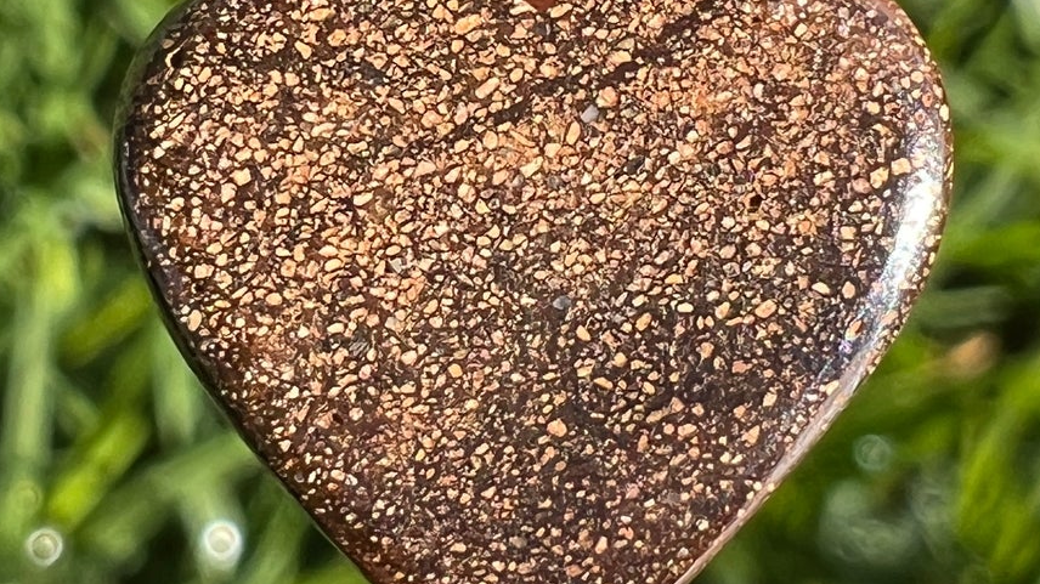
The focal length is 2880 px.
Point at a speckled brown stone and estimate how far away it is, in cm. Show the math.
Pixel: (535, 262)
Endpoints: (154, 283), (934, 234)
Size in pixels = √((934 - 154)² + (283 - 234)²) = 782 px
Physical size ≈ 2.0 cm
Depth = focal length · physical size / size in pixels = 2880 · 2.0 / 782 = 7.4 cm
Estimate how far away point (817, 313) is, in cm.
7.4
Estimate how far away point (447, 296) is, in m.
0.073
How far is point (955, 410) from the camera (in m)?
0.100
